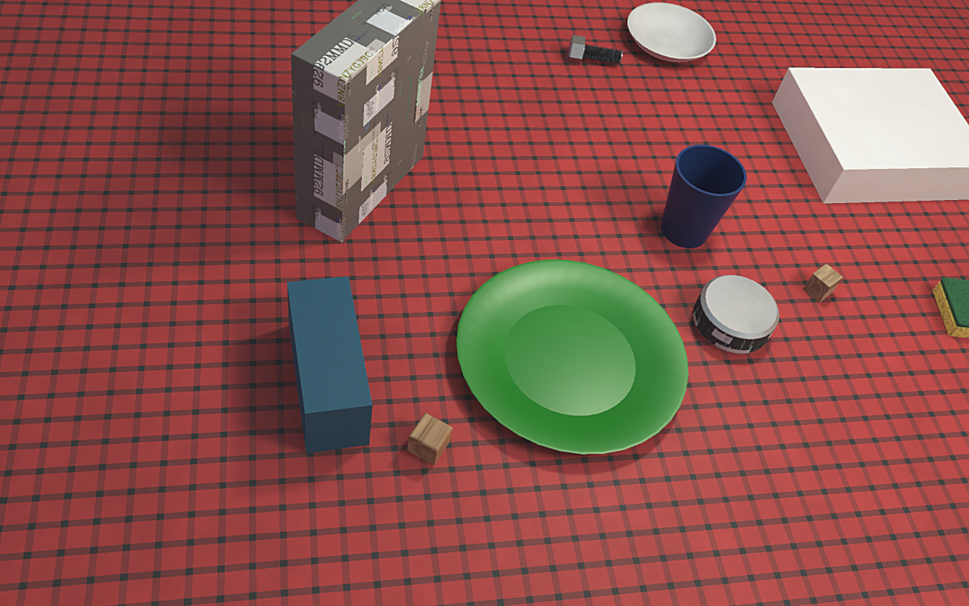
* **the cube seen at x=429, y=438 z-depth:** 84.9 centimetres
* **the surface at x=359, y=233 distance from lens:** 102.6 centimetres
* **point-to-point distance the surface at x=359, y=233–the cup seen at x=696, y=205:** 36.5 centimetres
* **measured depth of the plate seen at x=572, y=356:** 95.9 centimetres
* **the cup seen at x=696, y=205 range from camera:** 101.5 centimetres
* **line length the cube seen at x=429, y=438 to the box seen at x=360, y=109:** 31.8 centimetres
* **nearer to lens (the box seen at x=360, y=109 / the surface at x=217, y=176):** The box seen at x=360, y=109
* **farther object (the surface at x=211, y=536 | the surface at x=446, y=56):** The surface at x=446, y=56
